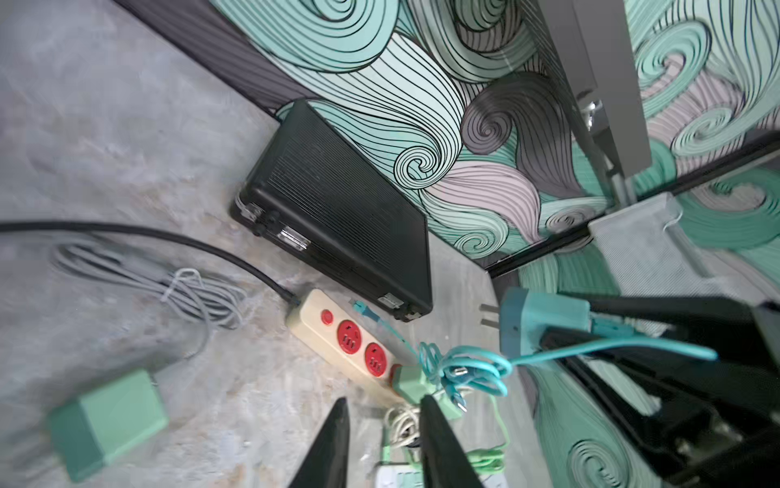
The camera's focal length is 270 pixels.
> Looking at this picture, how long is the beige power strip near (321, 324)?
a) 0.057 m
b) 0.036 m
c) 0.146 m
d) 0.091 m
c)
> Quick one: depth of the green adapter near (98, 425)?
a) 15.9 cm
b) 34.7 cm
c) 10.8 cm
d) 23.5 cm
a)
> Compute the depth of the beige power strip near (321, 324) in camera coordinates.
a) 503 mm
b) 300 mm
b)
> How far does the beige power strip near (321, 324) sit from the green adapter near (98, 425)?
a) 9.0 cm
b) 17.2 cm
b)
